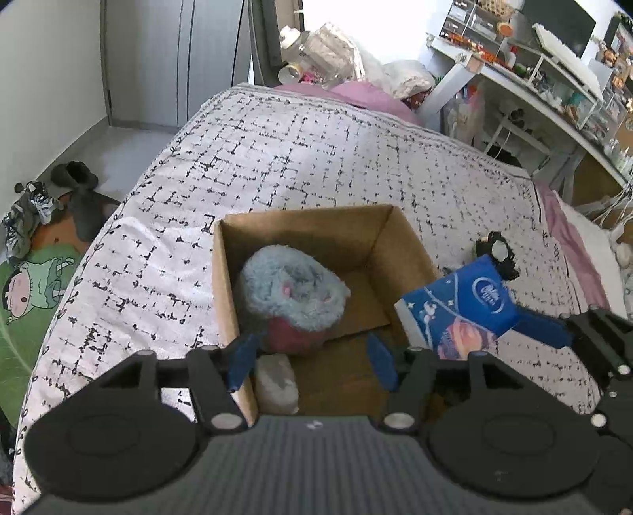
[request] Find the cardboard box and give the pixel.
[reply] 228,285
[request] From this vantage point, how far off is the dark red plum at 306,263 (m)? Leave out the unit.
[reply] No dark red plum in this image
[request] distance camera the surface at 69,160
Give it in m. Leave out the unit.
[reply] 0.934
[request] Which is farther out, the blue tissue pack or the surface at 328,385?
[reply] surface at 328,385
